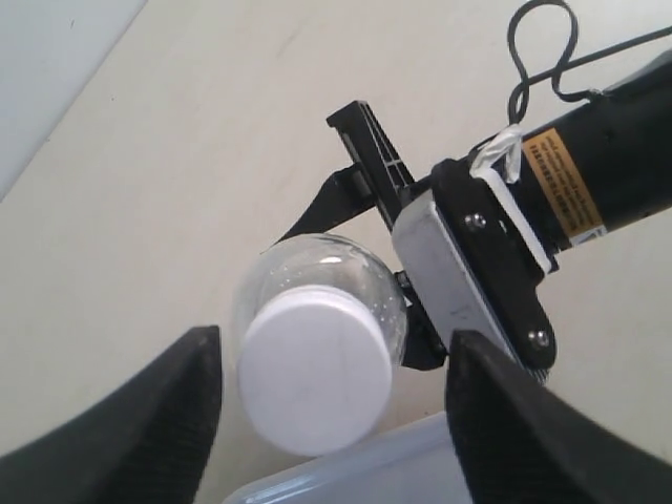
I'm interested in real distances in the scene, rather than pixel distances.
* **distance the point at <461, 381> to the point at <601, 278>:** 274 mm
* **viewer distance to the point at <342, 413>:** 126 mm
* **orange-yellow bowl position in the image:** no orange-yellow bowl visible
* **the bottle cap camera range:** 126 mm
